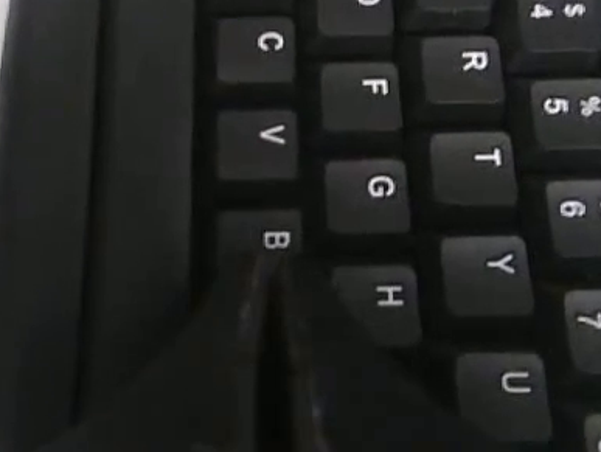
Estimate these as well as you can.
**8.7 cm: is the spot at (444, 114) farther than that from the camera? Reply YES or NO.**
YES

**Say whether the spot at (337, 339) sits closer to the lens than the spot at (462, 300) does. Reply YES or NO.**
YES

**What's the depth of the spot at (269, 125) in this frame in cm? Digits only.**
13.6

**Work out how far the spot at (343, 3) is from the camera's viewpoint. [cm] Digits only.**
14.2

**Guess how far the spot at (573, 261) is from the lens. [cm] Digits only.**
13.3

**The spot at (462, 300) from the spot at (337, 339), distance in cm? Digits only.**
4.6

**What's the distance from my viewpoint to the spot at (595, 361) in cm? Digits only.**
12.9

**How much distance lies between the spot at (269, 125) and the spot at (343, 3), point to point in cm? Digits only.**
2.8

